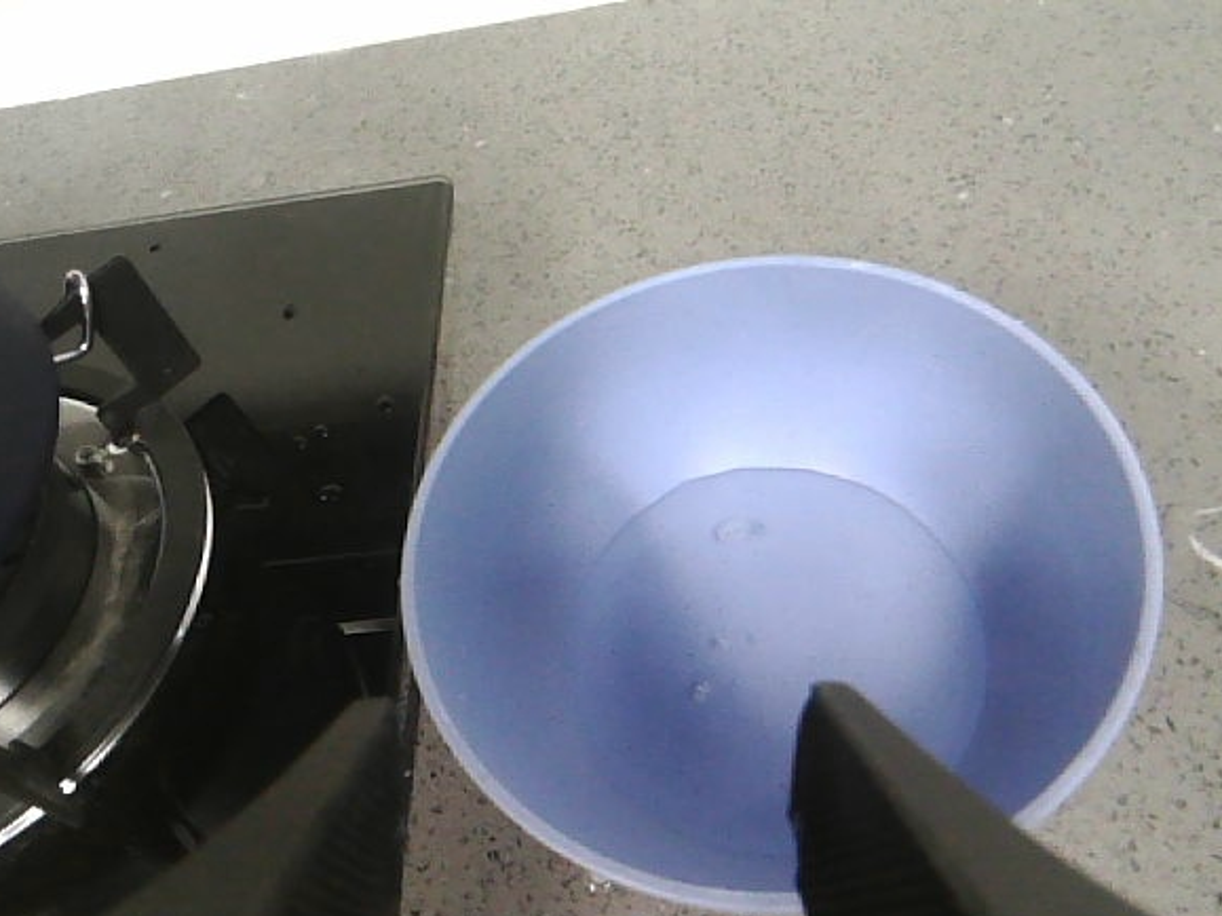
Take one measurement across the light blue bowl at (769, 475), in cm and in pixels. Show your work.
Real size ≈ 14.6 cm
Opposite edges: (426, 703), (1130, 445)
Apparent size = √((1130 - 426)² + (703 - 445)²) = 750 px
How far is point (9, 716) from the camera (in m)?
0.29
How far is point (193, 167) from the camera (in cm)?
44.7
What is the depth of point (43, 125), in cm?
48.8
